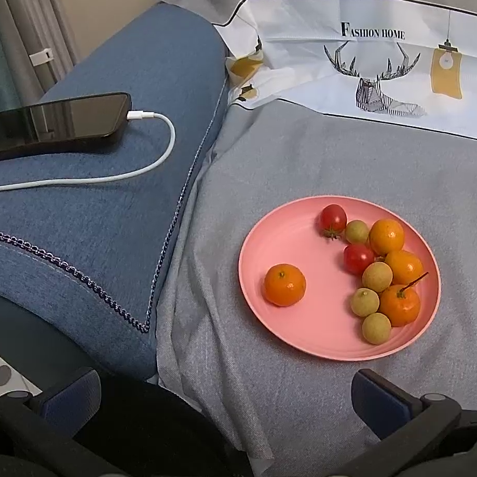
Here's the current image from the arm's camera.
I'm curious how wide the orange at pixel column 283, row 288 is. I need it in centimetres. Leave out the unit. 3.9
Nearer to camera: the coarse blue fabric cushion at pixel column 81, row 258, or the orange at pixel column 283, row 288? coarse blue fabric cushion
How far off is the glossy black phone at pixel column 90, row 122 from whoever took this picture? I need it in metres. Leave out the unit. 0.294
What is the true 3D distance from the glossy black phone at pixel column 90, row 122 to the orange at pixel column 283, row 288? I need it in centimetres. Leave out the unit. 22.4
